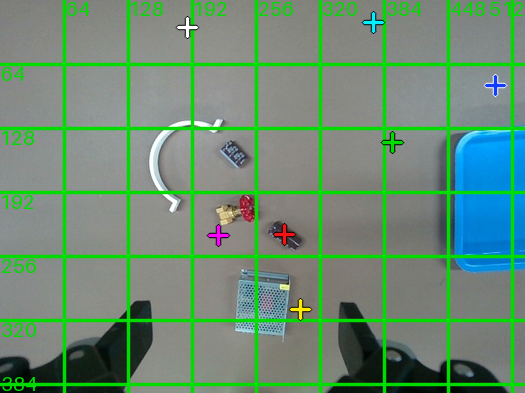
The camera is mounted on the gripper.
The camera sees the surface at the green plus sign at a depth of 23 inches.
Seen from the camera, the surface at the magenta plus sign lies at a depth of 25 inches.
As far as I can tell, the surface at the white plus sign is 23 inches from the camera.
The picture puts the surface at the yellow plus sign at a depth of 26 inches.
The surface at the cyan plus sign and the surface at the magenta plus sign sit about 19 inches from each other.
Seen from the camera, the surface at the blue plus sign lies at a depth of 22 inches.
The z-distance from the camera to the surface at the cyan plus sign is 22 inches.
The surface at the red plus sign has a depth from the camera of 24 inches.
